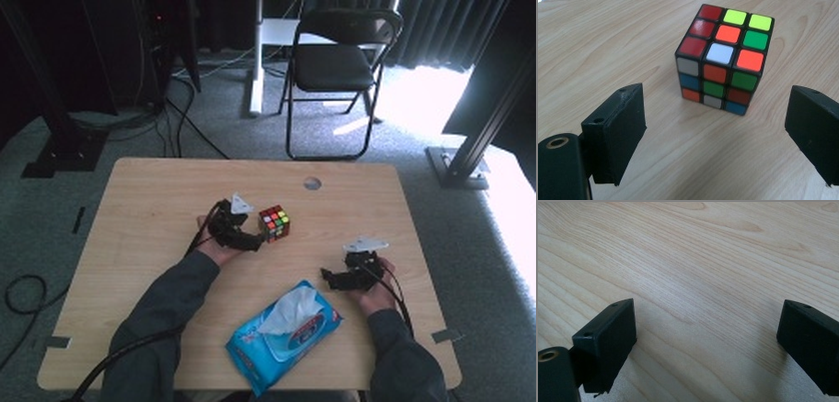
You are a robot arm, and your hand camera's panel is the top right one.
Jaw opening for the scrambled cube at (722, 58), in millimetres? Edge to edge, the scrambled cube at (722, 58) spans 55 millimetres.
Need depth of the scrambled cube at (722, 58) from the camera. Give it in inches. The z-distance from the camera to the scrambled cube at (722, 58) is 4.9 inches.
